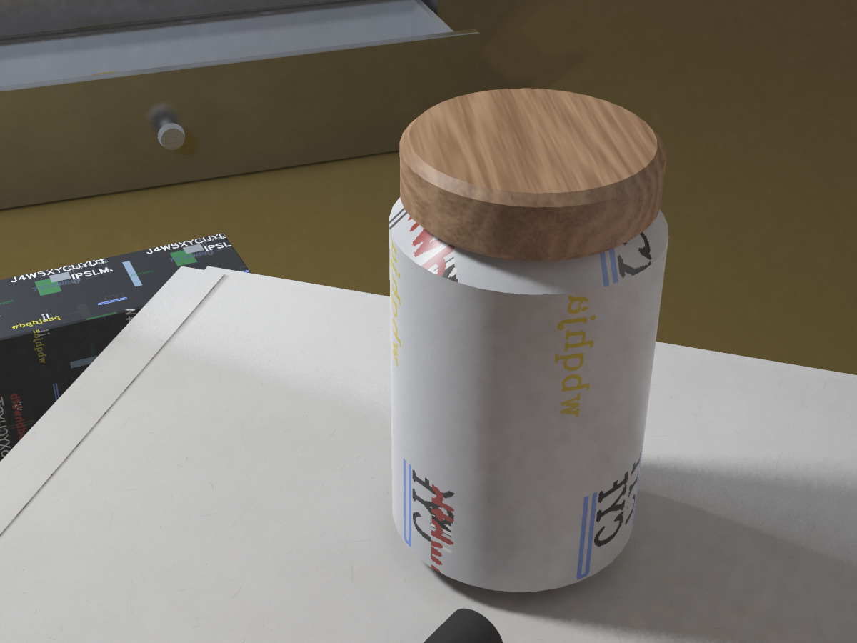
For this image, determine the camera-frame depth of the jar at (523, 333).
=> 25.8 centimeters
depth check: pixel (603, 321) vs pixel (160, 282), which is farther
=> pixel (160, 282)
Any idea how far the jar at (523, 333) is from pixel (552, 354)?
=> 0.8 centimeters
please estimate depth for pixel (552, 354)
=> 26.0 centimeters
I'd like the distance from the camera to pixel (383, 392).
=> 37.1 centimeters
